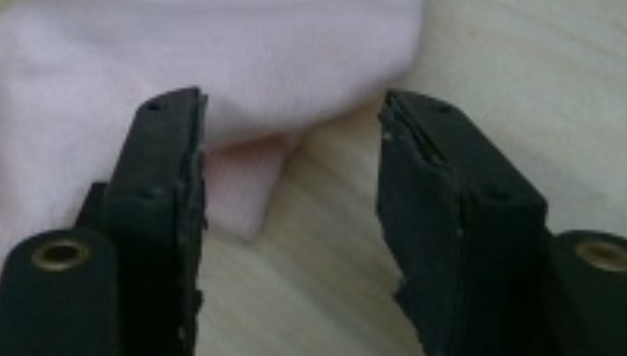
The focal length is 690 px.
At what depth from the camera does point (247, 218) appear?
0.13m

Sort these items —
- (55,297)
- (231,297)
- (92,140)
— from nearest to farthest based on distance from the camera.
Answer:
(55,297), (92,140), (231,297)

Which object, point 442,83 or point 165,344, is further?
point 442,83

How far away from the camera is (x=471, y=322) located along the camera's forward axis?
2.85 inches

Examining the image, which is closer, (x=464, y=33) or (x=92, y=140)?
(x=92, y=140)

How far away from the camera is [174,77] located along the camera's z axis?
10.1 cm

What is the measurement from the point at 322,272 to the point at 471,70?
0.156 ft

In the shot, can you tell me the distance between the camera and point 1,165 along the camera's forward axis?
100mm

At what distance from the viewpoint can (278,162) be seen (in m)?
0.13

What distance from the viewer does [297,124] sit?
0.10m

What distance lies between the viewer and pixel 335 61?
102 millimetres

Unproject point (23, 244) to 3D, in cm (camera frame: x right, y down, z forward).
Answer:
(-2.9, 0.7, 6.7)

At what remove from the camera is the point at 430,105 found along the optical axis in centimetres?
8.8

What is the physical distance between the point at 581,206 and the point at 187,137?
0.255 ft

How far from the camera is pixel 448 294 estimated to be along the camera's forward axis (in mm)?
73

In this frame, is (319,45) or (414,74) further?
(414,74)

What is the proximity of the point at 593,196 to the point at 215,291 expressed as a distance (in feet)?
0.23

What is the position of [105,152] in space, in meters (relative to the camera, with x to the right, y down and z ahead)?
(-0.031, -0.004, 0.101)

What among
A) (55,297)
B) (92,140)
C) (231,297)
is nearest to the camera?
(55,297)

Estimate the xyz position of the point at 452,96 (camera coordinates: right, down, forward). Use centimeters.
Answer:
(2.6, -1.6, 13.3)

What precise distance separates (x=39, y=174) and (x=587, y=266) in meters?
0.07

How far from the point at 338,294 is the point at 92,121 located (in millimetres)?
54

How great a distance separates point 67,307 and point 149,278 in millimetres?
12
